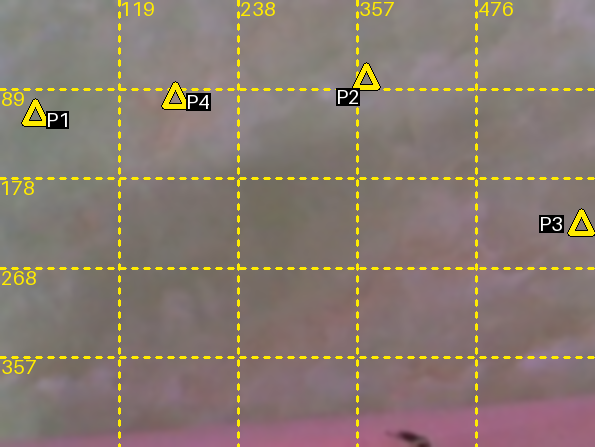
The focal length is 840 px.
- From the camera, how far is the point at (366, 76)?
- ~26.9 cm
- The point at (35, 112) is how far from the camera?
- ~34.4 cm
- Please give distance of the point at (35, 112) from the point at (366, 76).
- ~14.6 cm
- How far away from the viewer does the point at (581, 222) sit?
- ~22.3 cm
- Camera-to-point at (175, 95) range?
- ~30.8 cm
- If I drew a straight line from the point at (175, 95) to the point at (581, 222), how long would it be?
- ~15.5 cm
